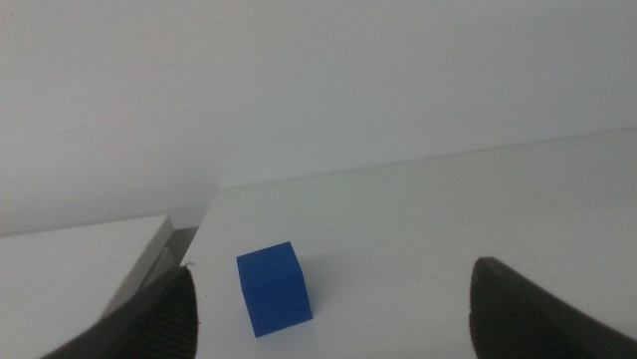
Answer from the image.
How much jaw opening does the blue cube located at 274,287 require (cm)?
About 4.9 cm
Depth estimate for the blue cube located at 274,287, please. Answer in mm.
About 358 mm
